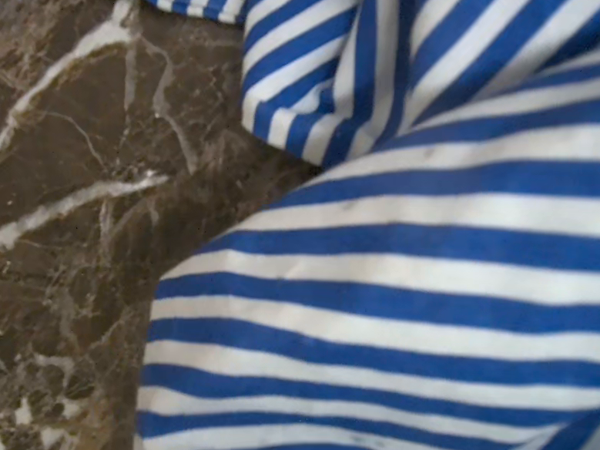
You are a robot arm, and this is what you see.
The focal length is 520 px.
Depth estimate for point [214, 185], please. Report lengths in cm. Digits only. 14.3
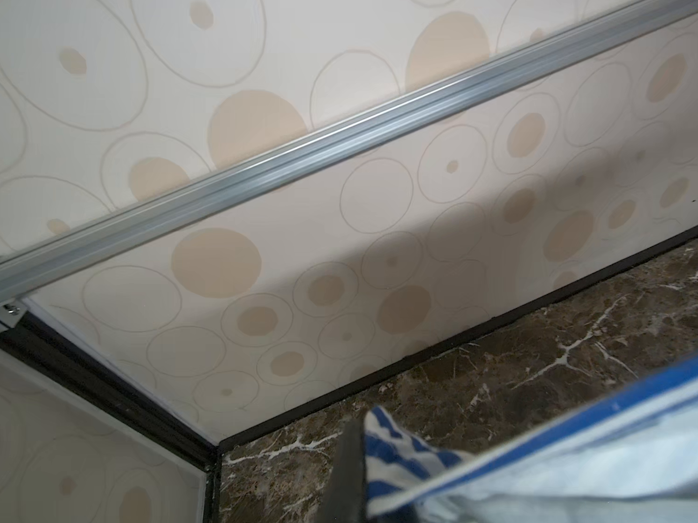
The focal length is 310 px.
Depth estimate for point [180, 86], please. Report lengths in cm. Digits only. 29.5
